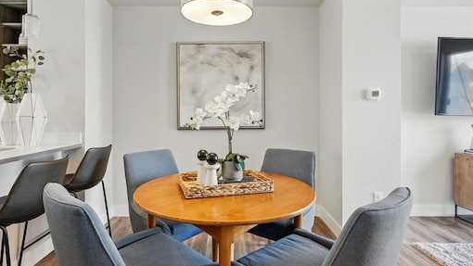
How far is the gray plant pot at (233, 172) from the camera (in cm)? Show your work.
Opposite edges: (221, 171), (243, 171)
Actual size ≈ 12.7 cm
Size in pixels = 243 − 221 = 22 px
Focal length ≈ 280 px
Distance from the camera = focal length × actual size / size in pixels = 280 × 12.7 / 22 = 161.6 cm
